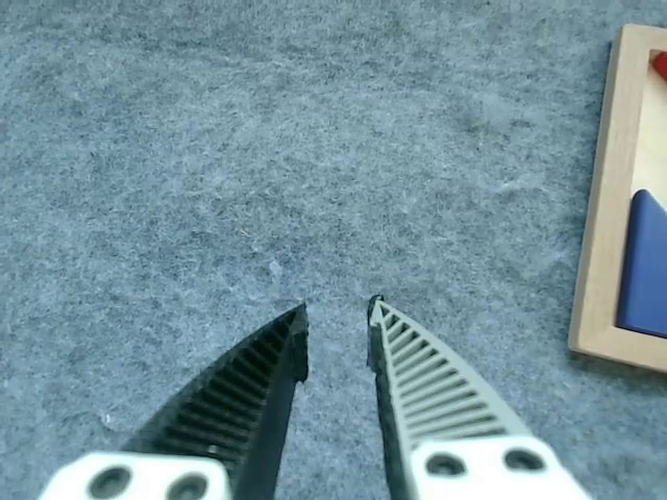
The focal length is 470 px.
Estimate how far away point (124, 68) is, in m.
0.200
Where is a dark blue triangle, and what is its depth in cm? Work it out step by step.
Position in the image: (642, 299)
Edge pixels: (641, 191), (641, 332)
Span in pixels = 332 - 191 = 141 px
Physical span ≈ 4.7 cm
Distance = focal length · physical span / span in pixels = 470 · 4.7 / 141 = 15.7 cm
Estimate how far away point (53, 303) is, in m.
0.180
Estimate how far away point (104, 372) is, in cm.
17.3
